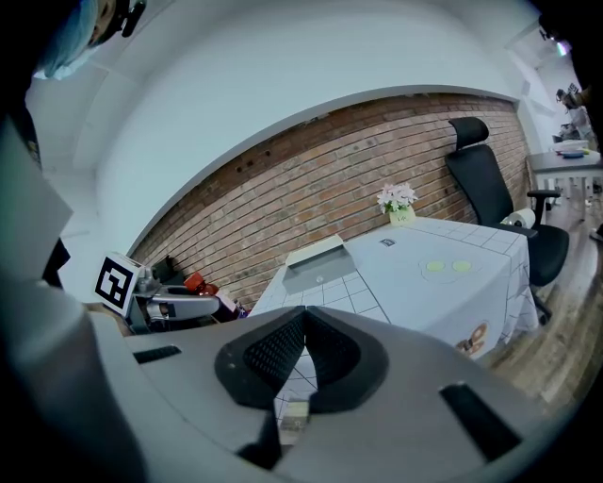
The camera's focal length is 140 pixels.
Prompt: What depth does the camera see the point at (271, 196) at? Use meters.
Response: ~0.771 metres

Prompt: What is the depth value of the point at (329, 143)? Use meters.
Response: ~0.679 metres

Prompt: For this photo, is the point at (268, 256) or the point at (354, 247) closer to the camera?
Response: the point at (354, 247)

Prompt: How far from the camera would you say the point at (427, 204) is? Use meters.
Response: ~0.668 metres

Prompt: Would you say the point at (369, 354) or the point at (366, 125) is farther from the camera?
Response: the point at (366, 125)

